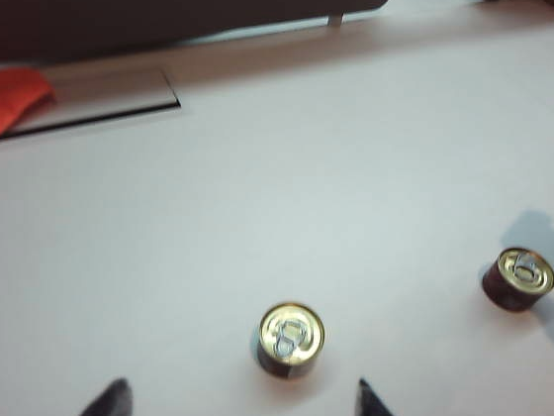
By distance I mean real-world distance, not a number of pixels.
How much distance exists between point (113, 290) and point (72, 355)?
2.50 inches

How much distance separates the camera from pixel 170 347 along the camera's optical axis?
0.381 meters

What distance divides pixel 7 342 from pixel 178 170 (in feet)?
0.778

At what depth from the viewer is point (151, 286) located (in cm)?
41.7

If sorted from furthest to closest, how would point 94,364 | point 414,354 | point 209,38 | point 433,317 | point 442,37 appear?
point 442,37
point 209,38
point 433,317
point 414,354
point 94,364

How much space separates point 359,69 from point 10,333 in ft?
1.863

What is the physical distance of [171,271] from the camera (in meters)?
0.429

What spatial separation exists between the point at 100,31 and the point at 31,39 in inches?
3.27

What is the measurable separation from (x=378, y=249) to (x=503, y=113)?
0.341 metres

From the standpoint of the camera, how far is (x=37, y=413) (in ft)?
1.111

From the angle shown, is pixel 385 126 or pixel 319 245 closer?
pixel 319 245

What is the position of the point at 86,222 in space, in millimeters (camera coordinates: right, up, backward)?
(-192, -15, -458)

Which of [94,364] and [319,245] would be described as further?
[319,245]

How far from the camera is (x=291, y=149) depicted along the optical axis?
1.841ft

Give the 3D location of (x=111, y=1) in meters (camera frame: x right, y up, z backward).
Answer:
(-0.209, 0.260, -0.579)

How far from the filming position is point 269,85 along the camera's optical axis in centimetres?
64.3

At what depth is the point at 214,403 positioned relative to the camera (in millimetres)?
355

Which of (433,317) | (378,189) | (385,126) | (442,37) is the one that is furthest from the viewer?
(442,37)

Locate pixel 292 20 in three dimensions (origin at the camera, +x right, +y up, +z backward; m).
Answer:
(0.025, 0.297, -0.721)

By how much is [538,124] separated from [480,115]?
8.5 cm

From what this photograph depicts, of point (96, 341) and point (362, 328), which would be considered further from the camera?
point (362, 328)

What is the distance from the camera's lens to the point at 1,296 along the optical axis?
0.398 metres

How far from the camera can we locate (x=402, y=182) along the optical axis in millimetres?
540
